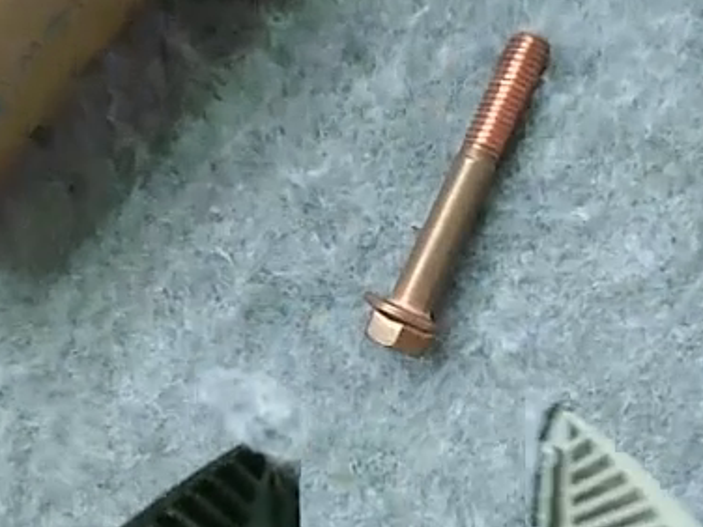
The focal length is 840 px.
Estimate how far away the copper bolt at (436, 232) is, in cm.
18.2
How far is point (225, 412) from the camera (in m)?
0.204
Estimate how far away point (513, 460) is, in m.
0.197
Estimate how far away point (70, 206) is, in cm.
20.2
